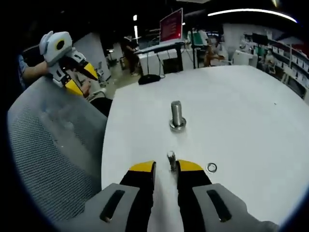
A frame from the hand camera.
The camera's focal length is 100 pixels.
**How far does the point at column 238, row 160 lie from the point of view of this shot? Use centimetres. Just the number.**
13.9

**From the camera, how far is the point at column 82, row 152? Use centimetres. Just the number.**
18.6

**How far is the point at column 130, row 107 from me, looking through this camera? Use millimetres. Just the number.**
337

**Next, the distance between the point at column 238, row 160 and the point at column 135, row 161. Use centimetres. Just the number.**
20.2

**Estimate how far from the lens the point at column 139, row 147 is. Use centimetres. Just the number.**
20.6

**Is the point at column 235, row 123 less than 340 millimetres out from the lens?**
yep

